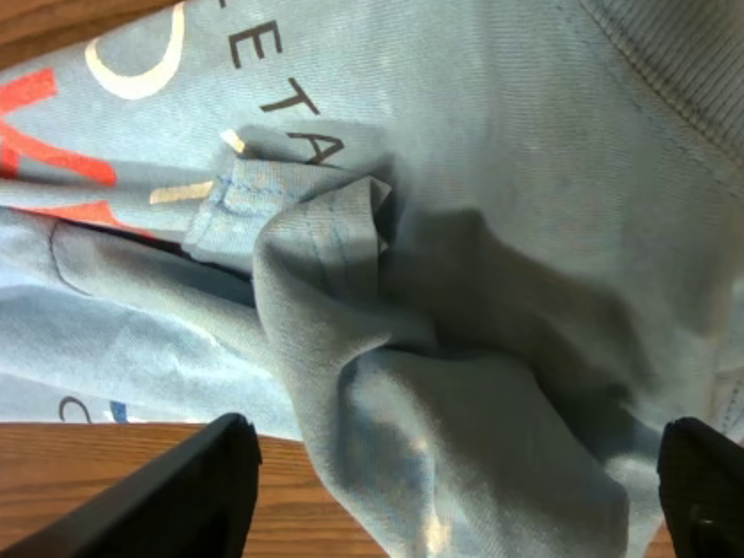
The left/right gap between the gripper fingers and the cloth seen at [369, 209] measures 2.0 centimeters to the left.
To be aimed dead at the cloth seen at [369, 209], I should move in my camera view up.
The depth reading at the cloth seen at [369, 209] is 13.0 centimeters.
